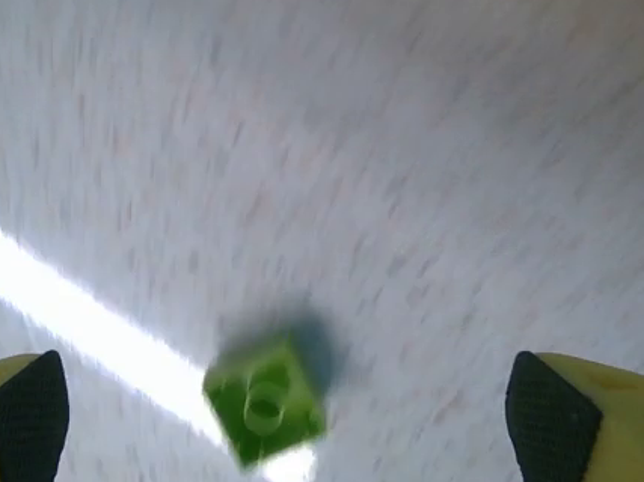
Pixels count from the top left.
Q: In the image from the wrist camera, what shift lines the gripper up on the green lego, in millimeters?
A: left 7 / down 79
Q: How far ahead along the tool axis is the green lego from the TCP, in millimeters?
A: 69
